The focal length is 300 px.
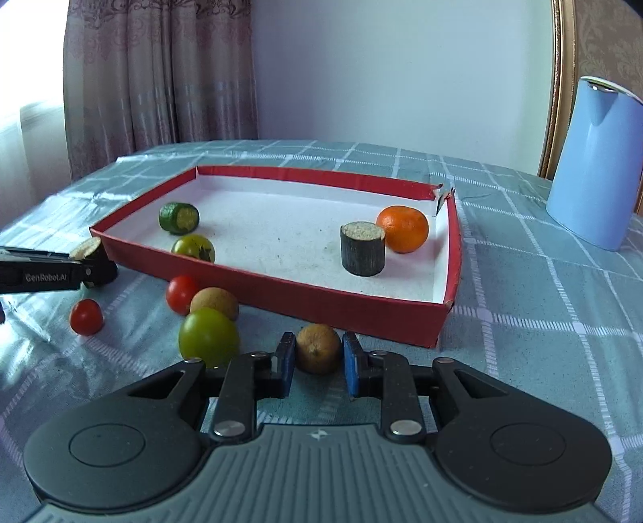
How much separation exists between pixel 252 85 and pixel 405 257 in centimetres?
132.2

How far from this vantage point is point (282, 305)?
0.182 metres

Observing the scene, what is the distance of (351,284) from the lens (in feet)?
0.711

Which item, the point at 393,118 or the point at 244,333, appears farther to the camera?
the point at 393,118

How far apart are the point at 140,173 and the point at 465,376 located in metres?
0.599

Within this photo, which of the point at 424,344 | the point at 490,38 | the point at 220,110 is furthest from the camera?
the point at 220,110

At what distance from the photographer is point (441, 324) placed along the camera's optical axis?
0.505 ft

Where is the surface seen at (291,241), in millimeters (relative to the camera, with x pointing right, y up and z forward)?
(-23, 23, 266)

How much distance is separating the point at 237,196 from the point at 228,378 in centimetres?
30.9

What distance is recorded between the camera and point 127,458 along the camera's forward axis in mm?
40

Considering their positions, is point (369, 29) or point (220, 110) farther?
point (220, 110)

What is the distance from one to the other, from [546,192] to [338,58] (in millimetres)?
917

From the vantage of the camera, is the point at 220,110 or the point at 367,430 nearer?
the point at 367,430

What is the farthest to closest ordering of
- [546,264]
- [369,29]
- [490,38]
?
[369,29] > [490,38] > [546,264]

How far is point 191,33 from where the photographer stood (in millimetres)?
789

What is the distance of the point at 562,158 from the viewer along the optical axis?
1.037 ft

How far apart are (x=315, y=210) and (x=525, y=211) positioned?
0.977ft

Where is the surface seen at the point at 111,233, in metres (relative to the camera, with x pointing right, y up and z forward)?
(-0.214, 0.036, 0.259)

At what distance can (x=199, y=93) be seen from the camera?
95.6 centimetres

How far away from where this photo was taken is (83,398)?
123 millimetres

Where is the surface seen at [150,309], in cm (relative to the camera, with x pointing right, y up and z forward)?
(-12.2, -3.0, 19.5)

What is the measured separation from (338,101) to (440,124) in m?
0.409

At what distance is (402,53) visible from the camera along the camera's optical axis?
0.835 meters
